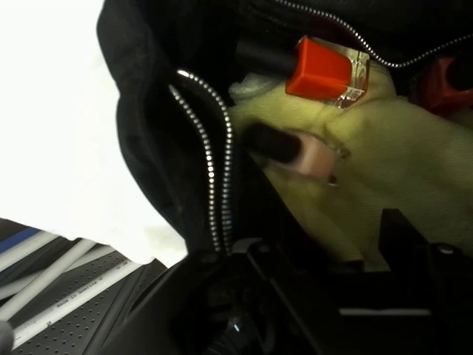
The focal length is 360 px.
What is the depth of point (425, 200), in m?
0.211
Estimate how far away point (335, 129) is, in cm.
22.1
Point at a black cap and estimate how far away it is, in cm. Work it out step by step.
Pixel: (265, 59)
Edge pixels: (236, 50), (295, 67)
Size in pixels = sqrt((295 - 236)^2 + (67 - 50)^2) = 61 px
Physical size ≈ 3.5 cm
Depth = focal length * physical size / size in pixels = 360 * 3.5 / 61 = 20.7 cm
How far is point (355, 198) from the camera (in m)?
0.224
